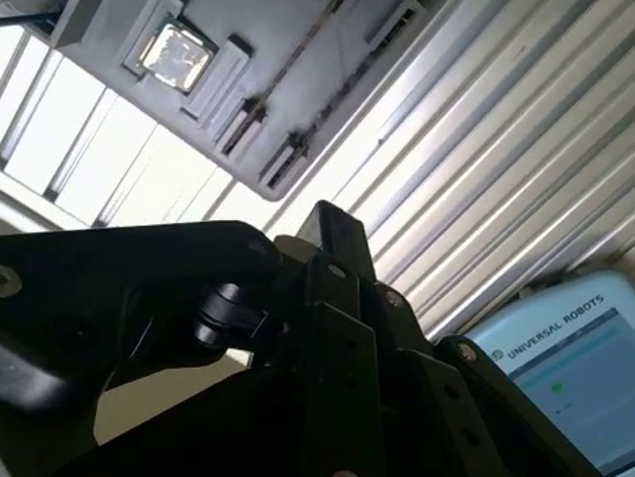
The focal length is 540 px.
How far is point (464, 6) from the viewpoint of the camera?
326 mm

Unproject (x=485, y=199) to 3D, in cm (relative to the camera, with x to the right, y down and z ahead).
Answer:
(12.0, -2.8, 38.3)

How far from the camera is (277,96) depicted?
1.123 ft

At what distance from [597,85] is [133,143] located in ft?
1.018

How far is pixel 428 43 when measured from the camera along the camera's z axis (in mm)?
336

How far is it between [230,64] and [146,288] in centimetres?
26.8

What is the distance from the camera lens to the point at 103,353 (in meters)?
0.070

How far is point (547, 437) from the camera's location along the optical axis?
9.5cm

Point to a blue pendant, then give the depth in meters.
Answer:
(597, 361), 0.411 meters

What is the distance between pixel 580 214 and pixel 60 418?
0.393 meters

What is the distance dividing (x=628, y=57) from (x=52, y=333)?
0.378 meters

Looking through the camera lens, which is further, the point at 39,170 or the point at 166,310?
the point at 39,170

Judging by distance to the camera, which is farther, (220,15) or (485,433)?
(220,15)

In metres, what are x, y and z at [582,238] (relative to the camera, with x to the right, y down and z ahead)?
(0.198, 0.000, 0.398)

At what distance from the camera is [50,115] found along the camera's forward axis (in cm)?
35.7

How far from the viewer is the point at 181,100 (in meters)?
0.342

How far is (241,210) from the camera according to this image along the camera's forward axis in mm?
388

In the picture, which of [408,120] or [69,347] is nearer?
[69,347]
